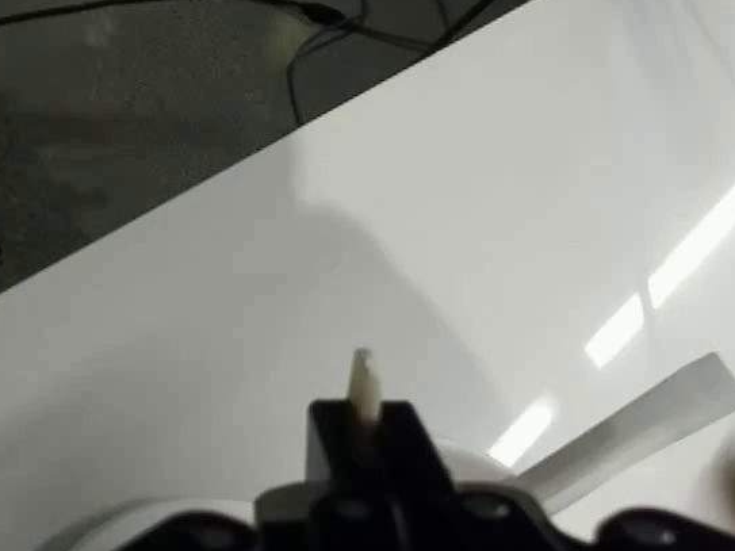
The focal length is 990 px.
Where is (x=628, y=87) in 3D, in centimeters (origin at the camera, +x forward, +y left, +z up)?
(61.6, -14.5, 10.6)

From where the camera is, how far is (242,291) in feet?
1.264

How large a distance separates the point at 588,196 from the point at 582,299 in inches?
2.63

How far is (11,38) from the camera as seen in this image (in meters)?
1.473

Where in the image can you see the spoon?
(366, 382)

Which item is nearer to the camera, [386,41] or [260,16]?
[260,16]

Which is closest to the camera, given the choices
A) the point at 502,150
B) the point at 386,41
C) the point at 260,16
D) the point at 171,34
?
the point at 502,150

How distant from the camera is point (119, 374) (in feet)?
1.101

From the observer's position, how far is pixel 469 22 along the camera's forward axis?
7.204 feet

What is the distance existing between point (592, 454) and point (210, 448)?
15.0cm

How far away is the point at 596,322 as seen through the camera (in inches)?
19.86

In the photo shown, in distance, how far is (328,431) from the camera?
0.157 metres

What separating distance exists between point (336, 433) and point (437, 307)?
0.291m

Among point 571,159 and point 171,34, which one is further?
point 171,34

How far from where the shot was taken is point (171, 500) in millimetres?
311

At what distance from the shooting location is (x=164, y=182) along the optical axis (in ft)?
5.003

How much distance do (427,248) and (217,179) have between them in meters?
0.105

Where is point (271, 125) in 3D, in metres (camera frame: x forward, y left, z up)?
(1.718, 0.167, 0.256)
